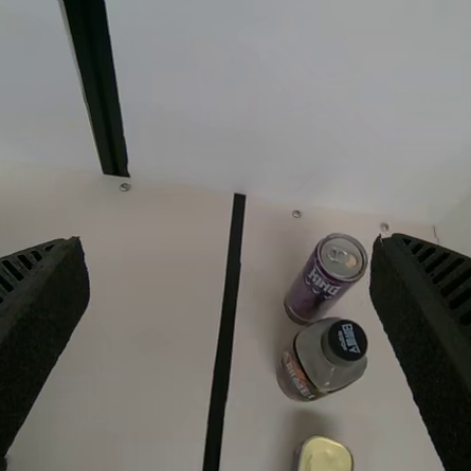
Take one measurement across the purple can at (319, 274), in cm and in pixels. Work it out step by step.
Actual size ≈ 4.9 cm
Opposite edges: (307, 262), (340, 295)
Apparent size = √((340 − 307)² + (295 − 262)²) = 47 px
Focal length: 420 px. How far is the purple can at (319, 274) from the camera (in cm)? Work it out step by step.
Distance = focal length × actual size ÷ apparent size = 420 × 4.9 ÷ 47 = 43.8 cm
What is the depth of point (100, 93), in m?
0.483
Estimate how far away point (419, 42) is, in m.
0.402
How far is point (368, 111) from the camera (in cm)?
48.1
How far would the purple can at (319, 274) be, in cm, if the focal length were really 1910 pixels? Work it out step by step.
Distance = focal length × actual size ÷ apparent size = 1910 × 4.9 ÷ 47 = 199.1 cm
